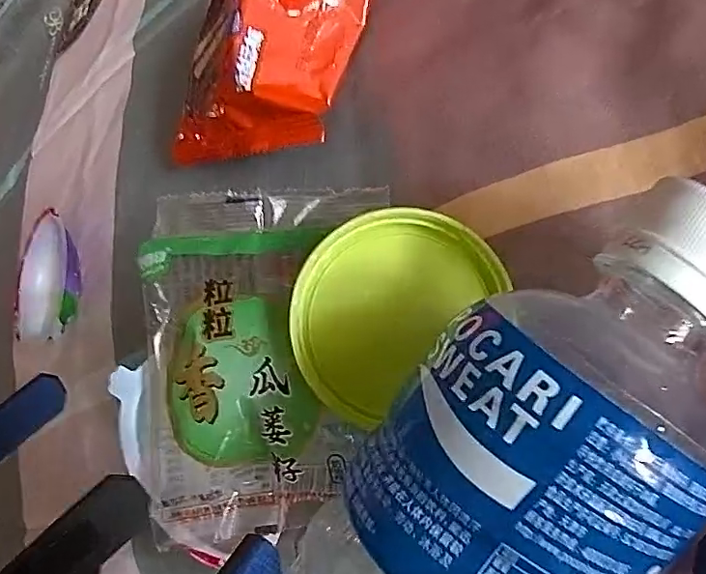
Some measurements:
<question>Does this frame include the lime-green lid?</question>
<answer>yes</answer>
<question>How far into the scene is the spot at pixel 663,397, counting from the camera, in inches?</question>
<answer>about 3.5 in</answer>
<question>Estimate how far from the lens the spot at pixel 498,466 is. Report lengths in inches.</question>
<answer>about 3.3 in</answer>
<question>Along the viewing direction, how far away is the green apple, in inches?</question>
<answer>I can't find the green apple in this picture.</answer>
